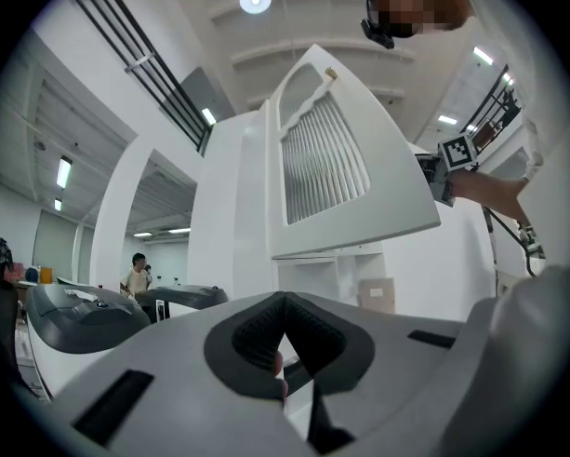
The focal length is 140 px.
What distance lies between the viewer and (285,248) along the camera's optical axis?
0.279 m

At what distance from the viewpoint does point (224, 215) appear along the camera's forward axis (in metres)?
1.453

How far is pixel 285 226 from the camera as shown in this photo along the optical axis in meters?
0.290

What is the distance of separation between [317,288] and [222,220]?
1.263 metres

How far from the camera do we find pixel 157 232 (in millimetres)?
3958

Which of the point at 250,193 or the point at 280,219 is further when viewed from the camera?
the point at 250,193

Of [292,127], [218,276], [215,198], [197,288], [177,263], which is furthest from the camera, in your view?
[177,263]

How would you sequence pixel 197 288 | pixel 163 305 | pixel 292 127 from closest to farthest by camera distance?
pixel 292 127 → pixel 163 305 → pixel 197 288

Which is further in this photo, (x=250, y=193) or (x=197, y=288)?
(x=197, y=288)

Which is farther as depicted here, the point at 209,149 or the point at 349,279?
the point at 209,149

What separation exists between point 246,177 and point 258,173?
0.095m

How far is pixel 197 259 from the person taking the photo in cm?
139.1

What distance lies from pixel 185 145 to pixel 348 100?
205.1 cm

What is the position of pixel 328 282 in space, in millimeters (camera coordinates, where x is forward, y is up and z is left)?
(494, -201, -162)

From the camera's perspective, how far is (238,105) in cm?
301.3

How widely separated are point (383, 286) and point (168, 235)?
5.796 metres

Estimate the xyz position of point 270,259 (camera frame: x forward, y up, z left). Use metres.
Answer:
(0.321, -0.071, 0.034)

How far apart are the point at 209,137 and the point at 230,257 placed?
2.171 meters

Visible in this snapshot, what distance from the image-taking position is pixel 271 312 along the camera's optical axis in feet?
0.294

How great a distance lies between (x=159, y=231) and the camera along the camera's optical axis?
3.958 meters

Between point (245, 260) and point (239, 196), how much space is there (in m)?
0.245

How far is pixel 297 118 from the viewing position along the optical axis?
295mm

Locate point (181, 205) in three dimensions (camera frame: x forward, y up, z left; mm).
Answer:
(2667, 500, 2281)
